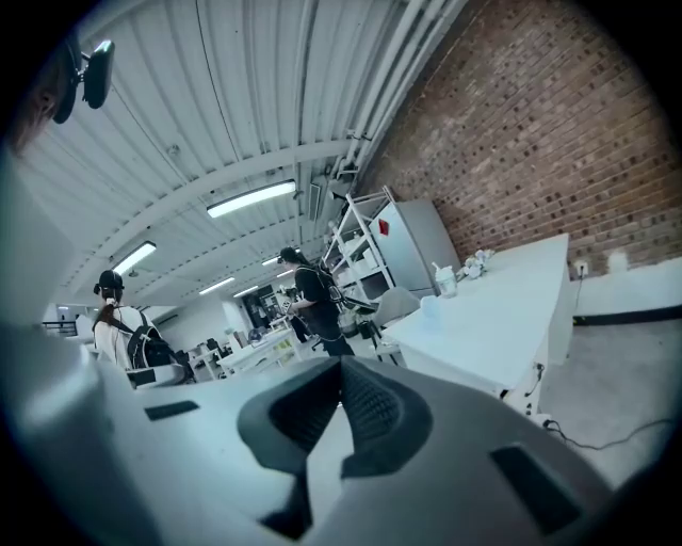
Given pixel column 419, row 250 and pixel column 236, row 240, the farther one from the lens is pixel column 236, row 240.
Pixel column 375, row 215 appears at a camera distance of 2.5 meters.
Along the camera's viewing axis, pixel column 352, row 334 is 3.1 meters out.
